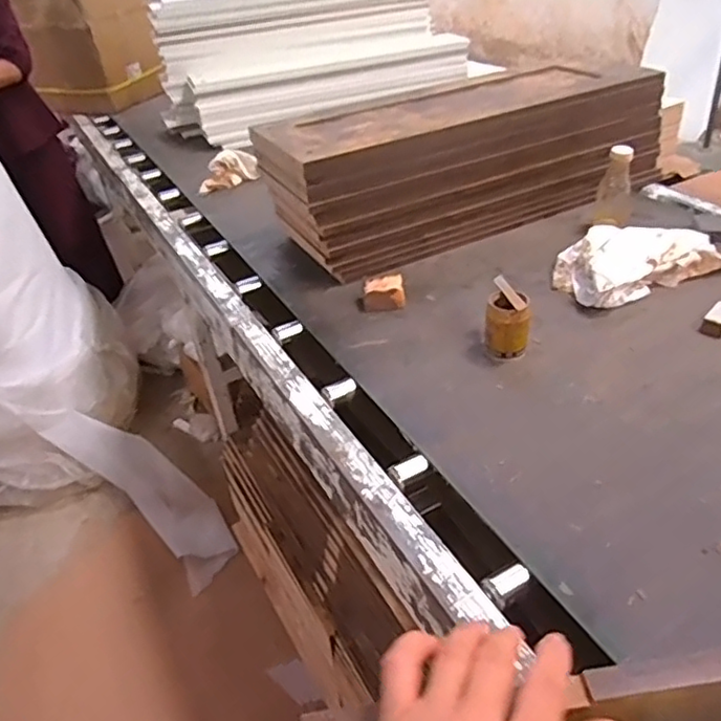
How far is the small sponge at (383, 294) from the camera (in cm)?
113.1
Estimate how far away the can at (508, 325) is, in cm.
97.9
